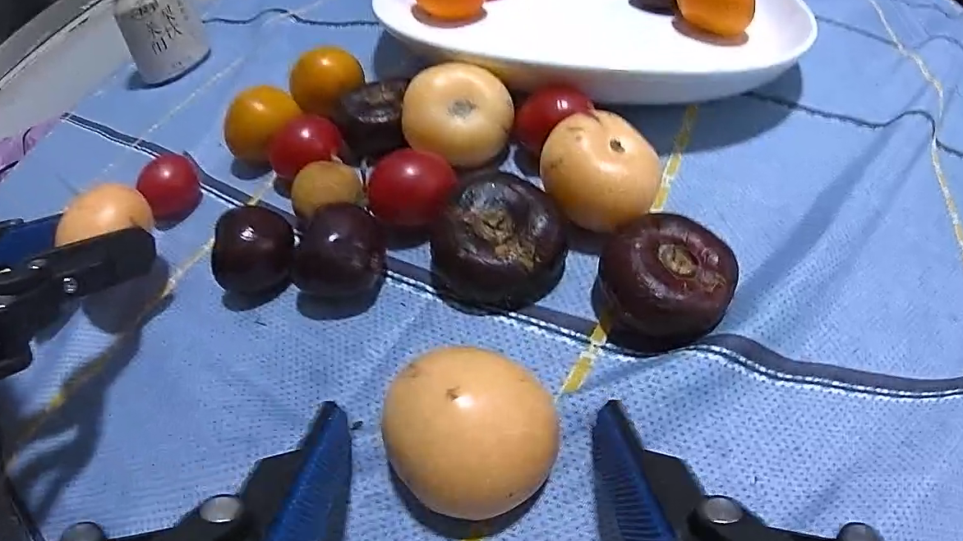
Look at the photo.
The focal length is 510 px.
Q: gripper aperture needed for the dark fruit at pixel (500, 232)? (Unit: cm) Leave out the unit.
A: 4.2
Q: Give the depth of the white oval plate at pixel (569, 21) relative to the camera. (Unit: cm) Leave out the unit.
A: 26.8
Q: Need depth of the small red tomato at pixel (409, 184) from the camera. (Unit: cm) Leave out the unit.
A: 16.5
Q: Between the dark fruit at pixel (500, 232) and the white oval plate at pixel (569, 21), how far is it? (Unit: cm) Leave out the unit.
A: 18.7
